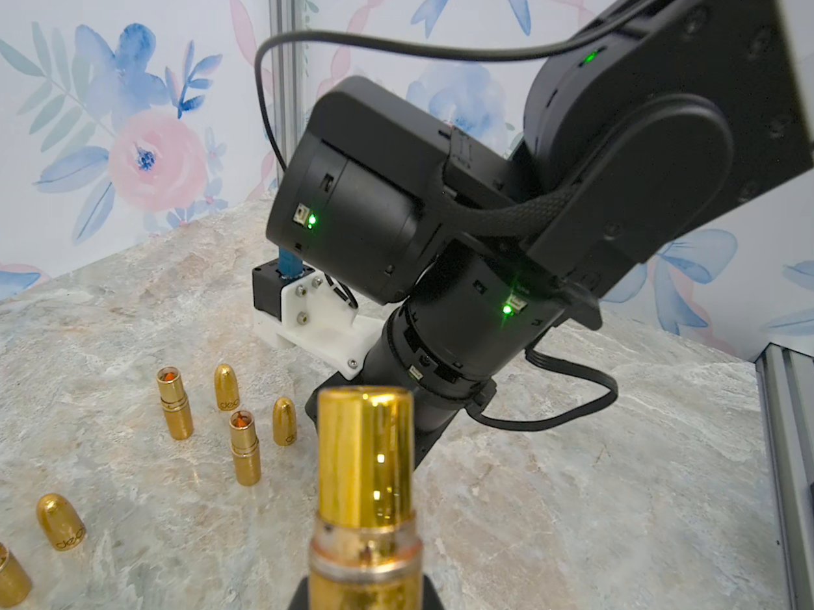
In camera coordinates, the shiny gold cylindrical lipstick tube at 368,546 has a depth of 0.065 m.
The z-distance from the camera to the rounded cap at 363,414 is 0.069 m.
To grasp the rounded cap at 363,414, the gripper must open about 0.015 m.
The gold bullet-shaped lipstick at 177,411 has a depth from the camera of 0.336 m.
The 3D distance between the rounded cap at 363,414 and the shiny gold cylindrical lipstick tube at 368,546 comes to 0.018 m.
